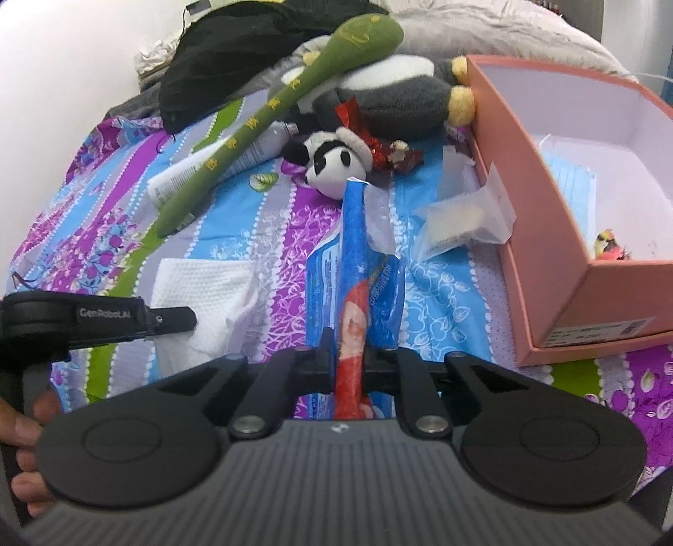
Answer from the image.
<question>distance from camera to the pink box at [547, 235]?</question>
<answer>154mm</answer>
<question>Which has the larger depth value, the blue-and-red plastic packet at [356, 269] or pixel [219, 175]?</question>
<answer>pixel [219, 175]</answer>
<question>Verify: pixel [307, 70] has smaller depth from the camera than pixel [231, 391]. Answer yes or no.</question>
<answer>no</answer>
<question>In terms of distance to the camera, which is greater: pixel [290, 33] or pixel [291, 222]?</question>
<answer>pixel [290, 33]</answer>
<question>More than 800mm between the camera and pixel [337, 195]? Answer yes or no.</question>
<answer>no</answer>
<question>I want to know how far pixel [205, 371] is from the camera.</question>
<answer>84mm</answer>
